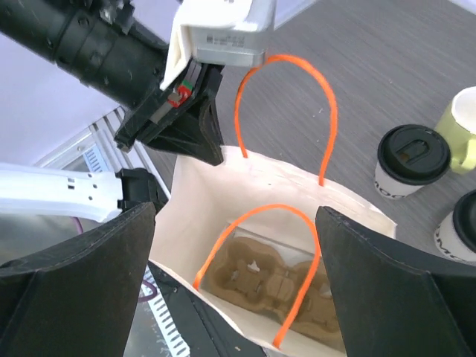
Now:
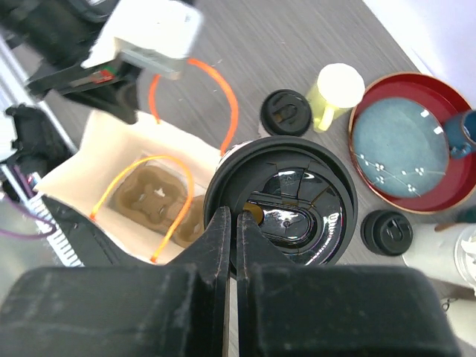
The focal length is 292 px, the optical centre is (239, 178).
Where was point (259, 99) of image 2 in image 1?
[370, 144]
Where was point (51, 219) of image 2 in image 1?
[153, 282]
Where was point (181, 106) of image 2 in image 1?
[281, 160]
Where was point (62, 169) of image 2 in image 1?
[162, 221]
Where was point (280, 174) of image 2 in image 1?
out of view
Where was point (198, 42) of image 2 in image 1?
[295, 95]
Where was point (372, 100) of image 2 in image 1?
out of view
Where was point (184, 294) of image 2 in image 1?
on the gripper
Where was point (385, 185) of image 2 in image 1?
out of view
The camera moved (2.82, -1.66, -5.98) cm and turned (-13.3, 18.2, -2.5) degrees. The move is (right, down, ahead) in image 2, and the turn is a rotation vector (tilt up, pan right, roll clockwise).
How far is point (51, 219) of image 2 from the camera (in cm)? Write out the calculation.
In image 1: (153, 282)
Lens distortion: small
Without the rotation = (153, 282) rotated by (13.3, -18.2, 2.5) degrees = (42, 214)
Shift in x = 42 - 51 = -9 px, too small to triangulate
Estimated depth ≈ 52.2 cm
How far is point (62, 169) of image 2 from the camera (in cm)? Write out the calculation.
In image 1: (162, 221)
Lens distortion: small
Without the rotation = (162, 221) rotated by (13.3, -18.2, 2.5) degrees = (50, 147)
Shift in y = 147 - 169 = -22 px
Pixels from centre = 147 - 178 = -31 px
Depth = (focal length · move down - pixels from centre · move ahead) / shift = (292 · (-1.66) - (-31) · (-5.98)) / (-22) = (-484.72 - 185.38) / (-22) = -670.1 / (-22) = 30.5 cm
